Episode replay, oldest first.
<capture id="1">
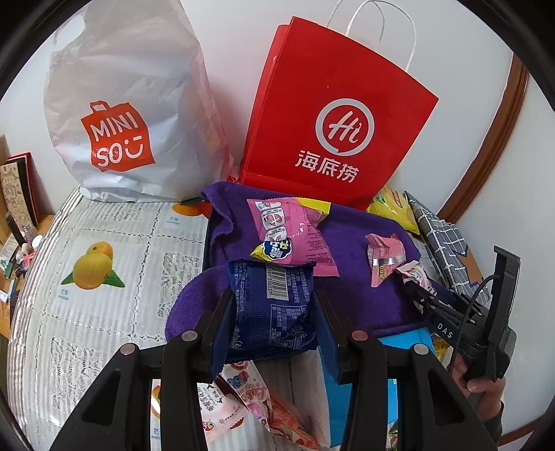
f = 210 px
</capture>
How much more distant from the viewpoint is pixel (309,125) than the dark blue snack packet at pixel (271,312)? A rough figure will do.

The gap is 13 centimetres.

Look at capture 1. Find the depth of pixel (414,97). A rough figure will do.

The camera is 19 centimetres from pixel (414,97).

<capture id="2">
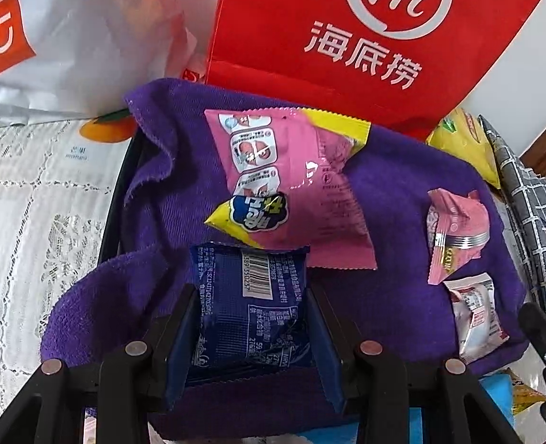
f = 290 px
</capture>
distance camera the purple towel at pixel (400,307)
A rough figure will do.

19 centimetres from the camera.

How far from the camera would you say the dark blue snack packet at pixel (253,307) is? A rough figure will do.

Its depth is about 11 centimetres.

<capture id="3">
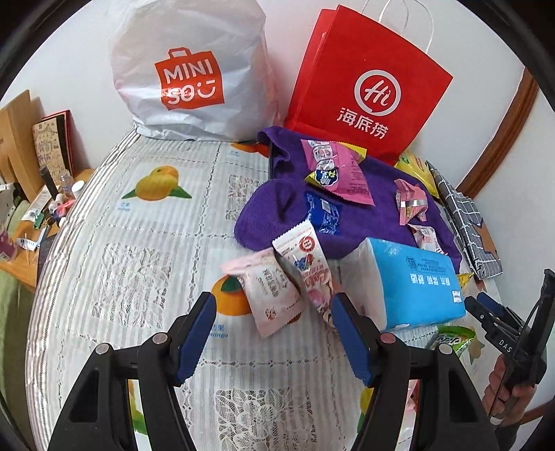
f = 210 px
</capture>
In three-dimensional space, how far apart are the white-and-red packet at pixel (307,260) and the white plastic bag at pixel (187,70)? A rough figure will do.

Just about 28 centimetres.

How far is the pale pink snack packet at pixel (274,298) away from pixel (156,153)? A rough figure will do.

That's roughly 26 centimetres.

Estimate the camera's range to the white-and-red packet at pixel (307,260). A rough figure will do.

18 centimetres, roughly.

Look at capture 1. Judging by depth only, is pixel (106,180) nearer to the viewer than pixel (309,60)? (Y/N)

N

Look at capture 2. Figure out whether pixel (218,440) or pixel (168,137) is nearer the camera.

Pixel (218,440), by the look of it.

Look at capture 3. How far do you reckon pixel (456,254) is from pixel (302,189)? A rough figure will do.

Looks like 28 centimetres.

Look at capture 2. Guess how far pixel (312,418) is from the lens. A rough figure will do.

Depth: 11 centimetres.

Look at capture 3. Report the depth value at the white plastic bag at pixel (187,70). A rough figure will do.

It's roughly 19 centimetres from the lens.

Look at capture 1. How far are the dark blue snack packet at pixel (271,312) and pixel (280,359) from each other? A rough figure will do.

roughly 10 centimetres

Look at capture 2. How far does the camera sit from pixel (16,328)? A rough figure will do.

Roughly 11 centimetres from the viewpoint.

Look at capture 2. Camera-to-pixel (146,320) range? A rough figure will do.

Close to 13 centimetres.

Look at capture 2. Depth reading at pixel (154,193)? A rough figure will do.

About 15 centimetres from the camera.

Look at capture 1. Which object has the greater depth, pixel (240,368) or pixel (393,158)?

Pixel (393,158) is further.

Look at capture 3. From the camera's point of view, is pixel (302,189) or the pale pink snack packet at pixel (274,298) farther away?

The more distant is pixel (302,189).

